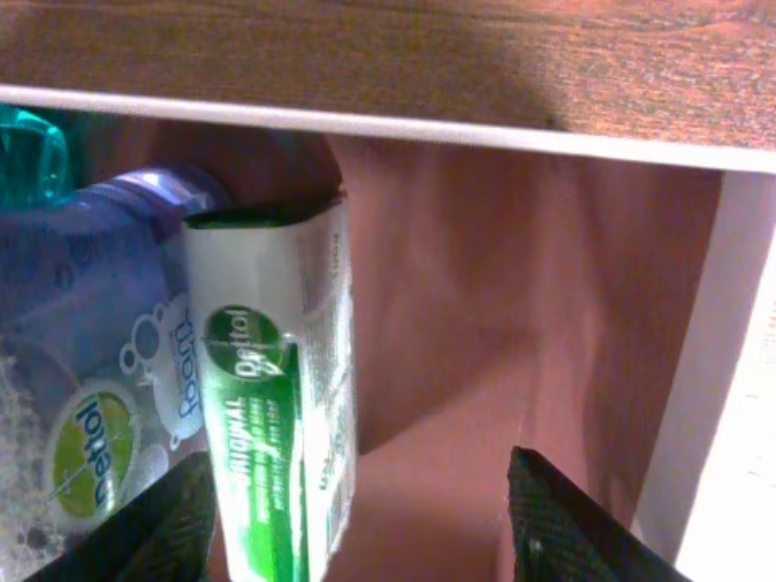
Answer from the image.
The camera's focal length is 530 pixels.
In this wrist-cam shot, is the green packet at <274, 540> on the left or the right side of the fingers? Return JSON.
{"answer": "left"}
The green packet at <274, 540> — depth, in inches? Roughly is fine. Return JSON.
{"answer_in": 4}
